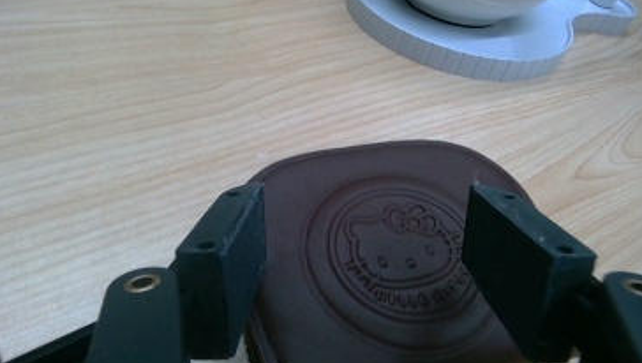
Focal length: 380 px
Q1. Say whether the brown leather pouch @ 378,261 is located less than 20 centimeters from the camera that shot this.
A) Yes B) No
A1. A

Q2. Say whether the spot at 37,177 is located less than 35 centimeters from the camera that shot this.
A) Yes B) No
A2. A

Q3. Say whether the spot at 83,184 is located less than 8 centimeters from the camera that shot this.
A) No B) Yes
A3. A

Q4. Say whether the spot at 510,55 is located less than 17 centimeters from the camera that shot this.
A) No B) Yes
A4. A

